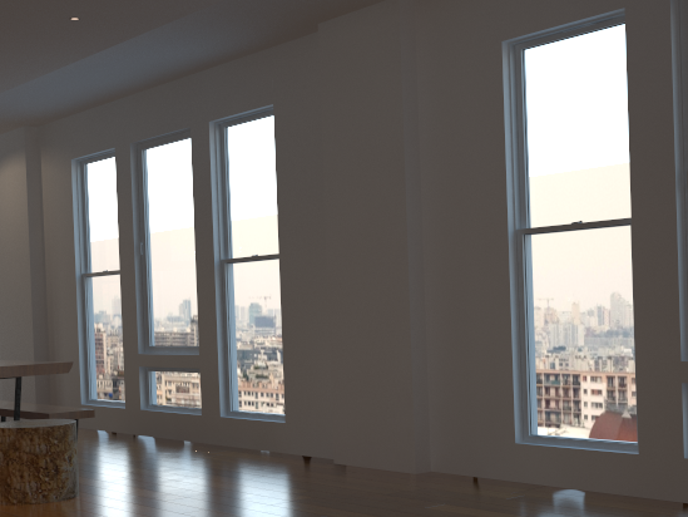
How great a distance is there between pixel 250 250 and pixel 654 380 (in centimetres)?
334

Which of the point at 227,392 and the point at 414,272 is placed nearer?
the point at 414,272

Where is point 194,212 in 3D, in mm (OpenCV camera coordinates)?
(-1097, -337, 8154)

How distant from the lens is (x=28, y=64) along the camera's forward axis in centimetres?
677

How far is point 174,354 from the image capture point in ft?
27.4

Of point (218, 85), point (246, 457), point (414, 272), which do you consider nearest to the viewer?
point (414, 272)

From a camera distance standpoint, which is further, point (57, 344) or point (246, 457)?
point (57, 344)

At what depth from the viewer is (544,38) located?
19.6ft

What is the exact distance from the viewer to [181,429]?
8.30 m

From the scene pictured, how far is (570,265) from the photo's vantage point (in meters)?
5.81

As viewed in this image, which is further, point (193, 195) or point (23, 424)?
point (193, 195)

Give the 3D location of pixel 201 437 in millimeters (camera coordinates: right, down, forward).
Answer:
(-1054, 1320, 8107)

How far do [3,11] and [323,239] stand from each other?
2.46 metres

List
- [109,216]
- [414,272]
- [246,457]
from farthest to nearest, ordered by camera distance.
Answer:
[109,216]
[246,457]
[414,272]

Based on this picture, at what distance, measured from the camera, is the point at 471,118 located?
6201mm

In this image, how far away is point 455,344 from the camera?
6275mm

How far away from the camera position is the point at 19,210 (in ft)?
32.8

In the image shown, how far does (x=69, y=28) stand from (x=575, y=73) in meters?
2.67

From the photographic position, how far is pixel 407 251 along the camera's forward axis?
6.38m

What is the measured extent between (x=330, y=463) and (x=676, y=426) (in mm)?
2300

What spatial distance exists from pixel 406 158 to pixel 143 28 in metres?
1.64

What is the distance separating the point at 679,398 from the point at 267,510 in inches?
78.5

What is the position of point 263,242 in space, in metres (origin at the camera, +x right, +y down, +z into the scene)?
(-0.56, -0.11, 7.74)
